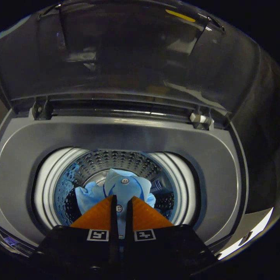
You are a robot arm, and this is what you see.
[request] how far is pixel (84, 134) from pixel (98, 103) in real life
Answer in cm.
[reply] Best guess: 5.4 centimeters.
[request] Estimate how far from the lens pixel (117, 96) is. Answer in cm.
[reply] 15.1 centimeters, roughly.
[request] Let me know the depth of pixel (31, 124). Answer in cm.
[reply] Roughly 13.3 centimeters.
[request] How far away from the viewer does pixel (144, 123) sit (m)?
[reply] 0.163 meters from the camera.
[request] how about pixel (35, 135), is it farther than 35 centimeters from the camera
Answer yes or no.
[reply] no
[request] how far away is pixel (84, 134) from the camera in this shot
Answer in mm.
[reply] Approximately 168 millimeters.
